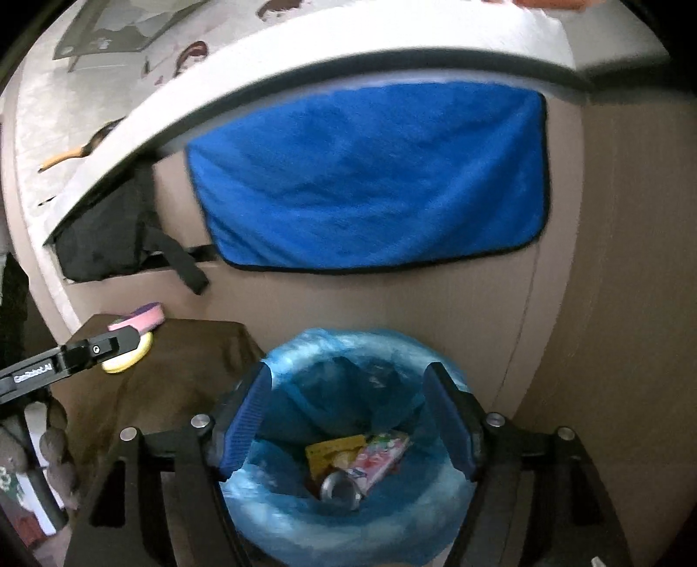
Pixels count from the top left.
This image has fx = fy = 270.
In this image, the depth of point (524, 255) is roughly 22.5 cm.
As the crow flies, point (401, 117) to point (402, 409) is 30.2 cm.
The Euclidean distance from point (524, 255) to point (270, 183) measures 26.0 cm.
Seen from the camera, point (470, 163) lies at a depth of 18.7 cm.
